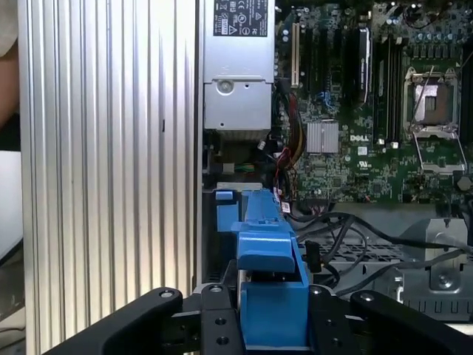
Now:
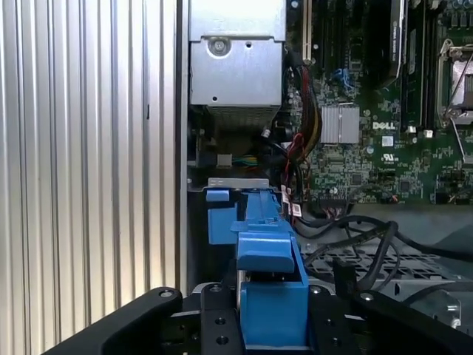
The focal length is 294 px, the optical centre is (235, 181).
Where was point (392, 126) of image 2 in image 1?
[366, 139]
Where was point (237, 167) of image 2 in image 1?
[238, 173]
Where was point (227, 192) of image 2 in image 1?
[231, 193]
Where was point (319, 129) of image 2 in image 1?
[303, 143]
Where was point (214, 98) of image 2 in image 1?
[222, 124]
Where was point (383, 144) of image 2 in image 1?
[359, 153]
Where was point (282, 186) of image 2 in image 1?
[274, 188]
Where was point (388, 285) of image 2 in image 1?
[357, 267]
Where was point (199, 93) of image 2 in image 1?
[210, 120]
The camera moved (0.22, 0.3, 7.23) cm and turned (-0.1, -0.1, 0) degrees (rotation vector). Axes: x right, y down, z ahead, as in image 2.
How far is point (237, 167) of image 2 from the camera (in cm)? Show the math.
In image 1: (238, 173)
Lens distortion: small
Corrected for the turn = (238, 173) rotated by (0.1, 0.1, 0) degrees = (239, 172)
Disparity in y = 172 - 167 = 5 px, too small to triangulate
Depth ≈ 28.8 cm
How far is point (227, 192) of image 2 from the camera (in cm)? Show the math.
In image 1: (231, 193)
Lens distortion: small
Corrected for the turn = (231, 193) rotated by (0.1, 0.1, 0) degrees = (232, 192)
Disparity in x = 232 - 227 = 5 px, too small to triangulate
Depth ≈ 20.9 cm
